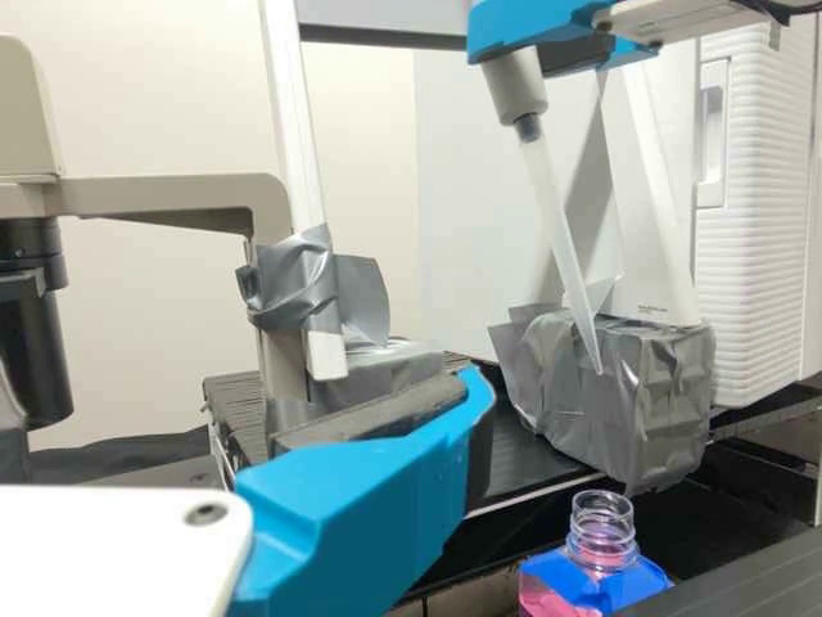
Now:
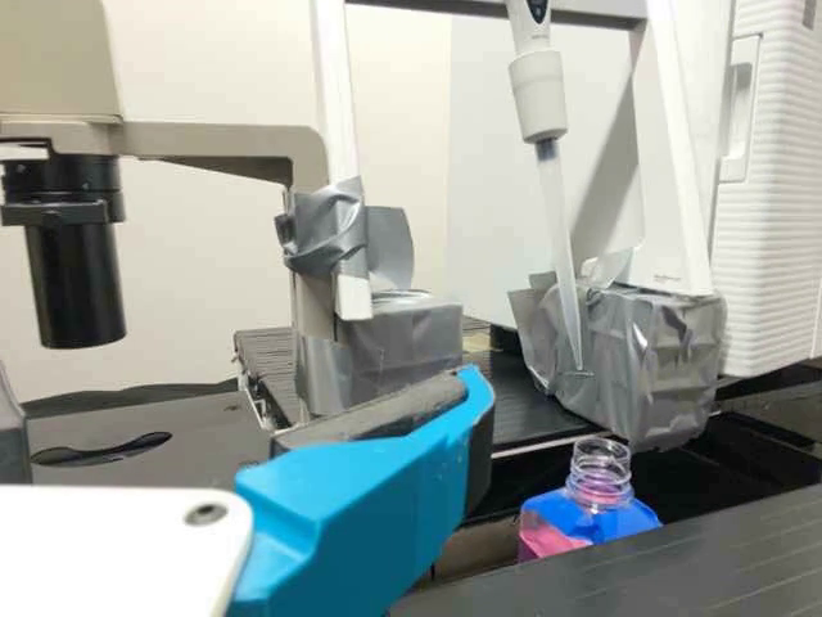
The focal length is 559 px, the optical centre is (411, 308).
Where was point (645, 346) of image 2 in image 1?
[636, 383]
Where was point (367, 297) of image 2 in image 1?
[341, 353]
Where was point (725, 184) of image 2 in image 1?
[702, 210]
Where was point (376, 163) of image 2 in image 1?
[345, 196]
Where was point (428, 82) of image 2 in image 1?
[392, 113]
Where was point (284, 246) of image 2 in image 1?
[248, 301]
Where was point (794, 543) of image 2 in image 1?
[813, 595]
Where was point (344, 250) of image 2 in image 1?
[314, 303]
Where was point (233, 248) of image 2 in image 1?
[199, 290]
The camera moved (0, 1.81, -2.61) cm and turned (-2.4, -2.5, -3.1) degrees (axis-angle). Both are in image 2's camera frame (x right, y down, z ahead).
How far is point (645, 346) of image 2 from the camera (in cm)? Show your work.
Match in image 1: (636, 383)
Lens distortion: small
With the camera's turn undone = (636, 383) rotated by (2.4, 2.5, 3.1) degrees = (660, 373)
Disparity in y = 373 - 346 = 27 px
Pixels from centre = 373 - 308 = 65 px
Depth = (focal length · move down - pixels from centre · move ahead) / disparity = (559 · 1.81 - 65 · (-2.61)) / 27 = (1011.79 - (-169.65)) / 27 = 1181.44 / 27 = 43.8 cm
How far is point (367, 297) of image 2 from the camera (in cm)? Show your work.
Match in image 1: (341, 353)
Lens distortion: small
With the camera's turn undone = (341, 353) rotated by (2.4, 2.5, 3.1) degrees = (364, 326)
Disparity in y = 326 - 297 = 29 px
Pixels from centre = 326 - 308 = 18 px
Depth = (focal length · move down - pixels from centre · move ahead) / disparity = (559 · 1.81 - 18 · (-2.61)) / 29 = (1011.79 - (-46.98)) / 29 = 1058.77 / 29 = 36.5 cm
